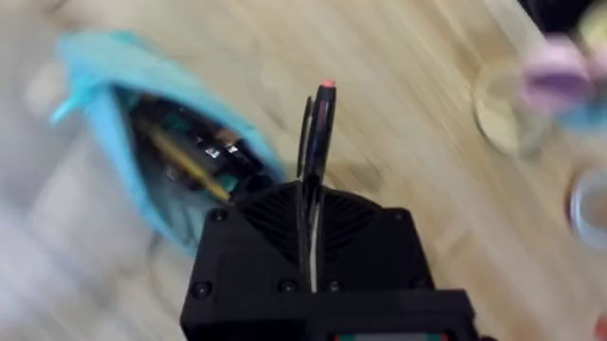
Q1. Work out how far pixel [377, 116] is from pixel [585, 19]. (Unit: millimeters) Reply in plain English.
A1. Measured point to point, pixel [377, 116] and pixel [585, 19] are 297 mm apart.

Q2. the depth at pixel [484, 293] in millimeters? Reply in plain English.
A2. In camera coordinates, pixel [484, 293] has a depth of 406 mm.

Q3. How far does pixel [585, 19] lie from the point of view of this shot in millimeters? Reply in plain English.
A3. Pixel [585, 19] sits 427 mm from the camera.

